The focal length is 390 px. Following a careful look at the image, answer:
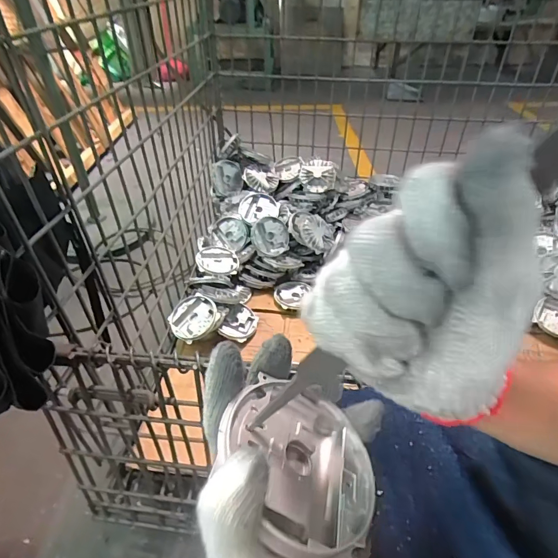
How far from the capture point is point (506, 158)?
5.57 inches

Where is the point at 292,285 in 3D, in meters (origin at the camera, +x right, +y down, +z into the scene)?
(0.036, 0.018, 1.061)

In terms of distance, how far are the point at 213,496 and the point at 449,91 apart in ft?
4.40

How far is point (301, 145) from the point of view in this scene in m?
1.30

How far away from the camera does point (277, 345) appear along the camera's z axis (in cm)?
28.6

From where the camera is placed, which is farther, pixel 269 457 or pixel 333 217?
pixel 333 217

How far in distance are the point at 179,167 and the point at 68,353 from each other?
2.044 ft

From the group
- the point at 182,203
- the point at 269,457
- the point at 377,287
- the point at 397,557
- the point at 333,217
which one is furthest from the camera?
the point at 333,217

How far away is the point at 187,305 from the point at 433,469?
691 millimetres

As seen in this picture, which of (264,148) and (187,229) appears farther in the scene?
(264,148)

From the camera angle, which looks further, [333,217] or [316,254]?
[333,217]

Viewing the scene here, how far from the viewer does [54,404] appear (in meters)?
0.52

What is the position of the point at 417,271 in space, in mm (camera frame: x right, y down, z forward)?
(58, -3, 166)

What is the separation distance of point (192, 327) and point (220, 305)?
8.3 cm

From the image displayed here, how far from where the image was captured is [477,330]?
0.569 ft

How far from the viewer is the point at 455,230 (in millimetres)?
155

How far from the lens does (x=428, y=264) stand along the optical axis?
0.17 m

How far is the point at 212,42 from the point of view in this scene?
1199mm

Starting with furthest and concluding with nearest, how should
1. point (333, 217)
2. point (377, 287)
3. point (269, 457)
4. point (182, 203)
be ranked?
point (333, 217), point (182, 203), point (269, 457), point (377, 287)

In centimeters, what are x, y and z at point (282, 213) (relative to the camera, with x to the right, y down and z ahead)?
(1.0, -18.8, 112.4)

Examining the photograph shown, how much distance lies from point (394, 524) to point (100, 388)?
1.252ft

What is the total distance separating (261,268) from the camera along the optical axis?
1.07 m

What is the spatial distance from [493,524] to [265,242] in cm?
84.4
